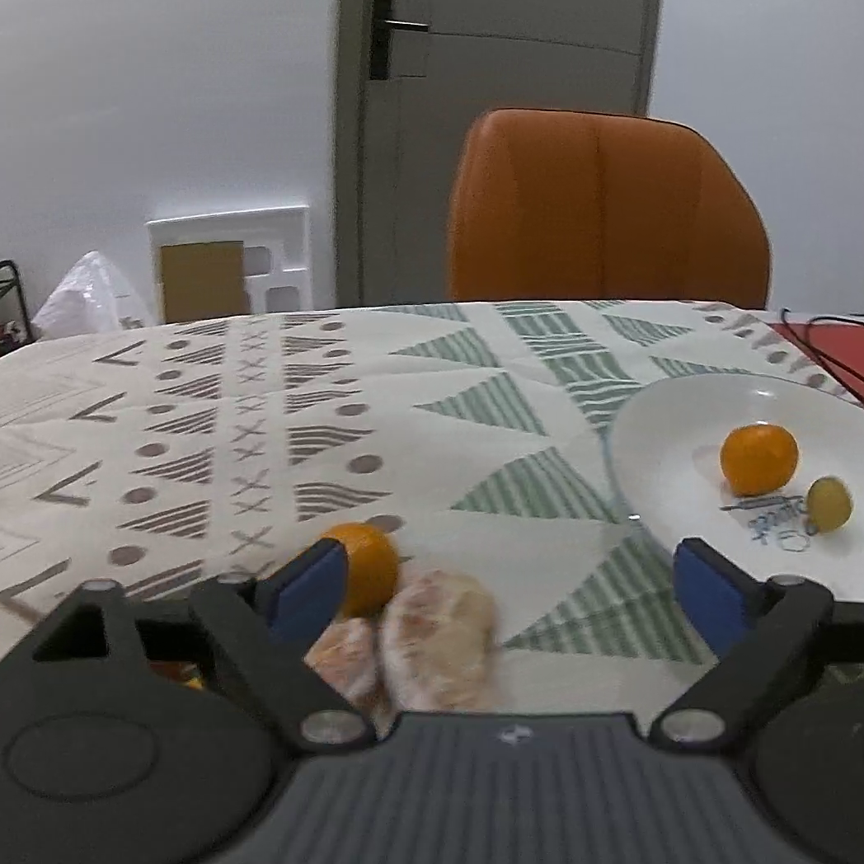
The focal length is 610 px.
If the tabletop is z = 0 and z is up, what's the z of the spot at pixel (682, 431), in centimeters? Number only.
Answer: 1.7
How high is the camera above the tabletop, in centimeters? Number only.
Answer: 19.2
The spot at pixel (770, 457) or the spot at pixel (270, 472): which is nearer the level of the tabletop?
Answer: spot at pixel (270, 472)
